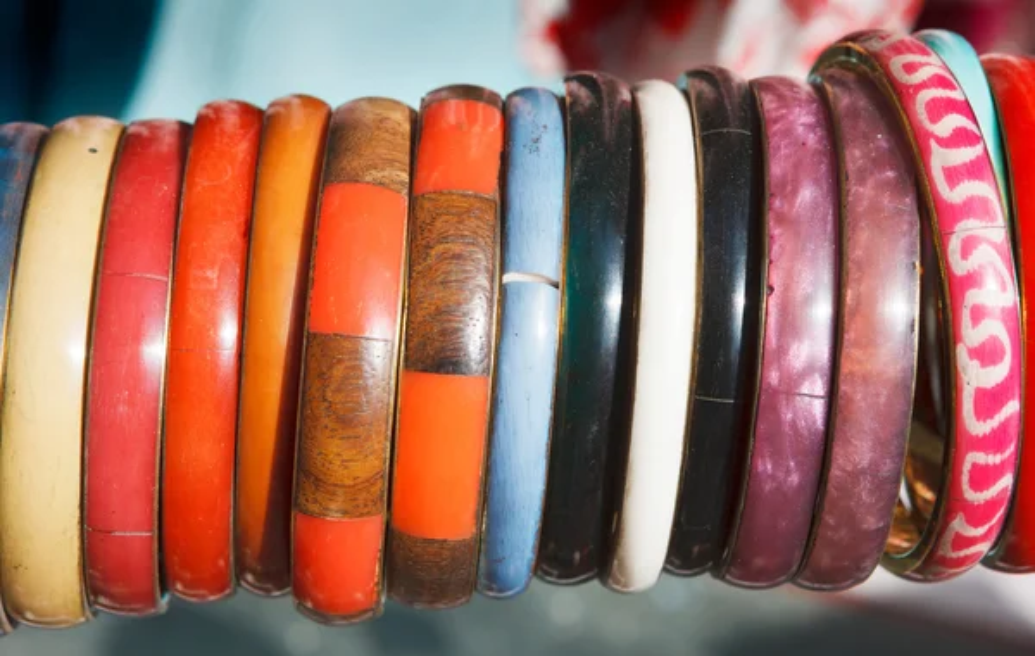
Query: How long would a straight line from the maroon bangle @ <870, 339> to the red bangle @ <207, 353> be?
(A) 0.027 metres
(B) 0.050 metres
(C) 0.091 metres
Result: C
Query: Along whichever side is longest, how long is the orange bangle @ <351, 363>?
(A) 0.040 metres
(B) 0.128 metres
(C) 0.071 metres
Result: C
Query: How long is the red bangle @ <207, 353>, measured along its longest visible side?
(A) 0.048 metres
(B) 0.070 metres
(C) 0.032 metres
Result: B
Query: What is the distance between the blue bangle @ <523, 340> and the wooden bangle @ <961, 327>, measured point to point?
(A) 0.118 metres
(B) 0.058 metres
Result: B
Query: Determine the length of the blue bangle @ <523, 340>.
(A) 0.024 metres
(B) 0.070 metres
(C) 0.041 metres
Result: B
